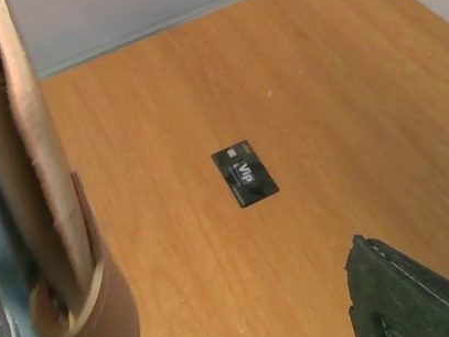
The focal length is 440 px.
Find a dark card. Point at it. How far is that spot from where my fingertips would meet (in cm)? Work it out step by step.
Where the fingertips would meet: pixel (166, 262), depth ~ 9.5 cm
Dark card: pixel (244, 171), depth ~ 55.1 cm
Forward = object depth - fingertip depth = 55.1 - 9.5 = 45.6 cm
Right of the fingertips ~ 10.2 cm
Down from the fingertips ~ 4.6 cm
Straight-line distance = sqrt(forward**2 + right**2 + down**2) = sqrt(45.6**2 + 10.2**2 + 4.6**2) = 47.0 cm
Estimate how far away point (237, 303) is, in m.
0.46
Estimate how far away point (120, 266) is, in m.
0.50
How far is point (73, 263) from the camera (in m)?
0.09
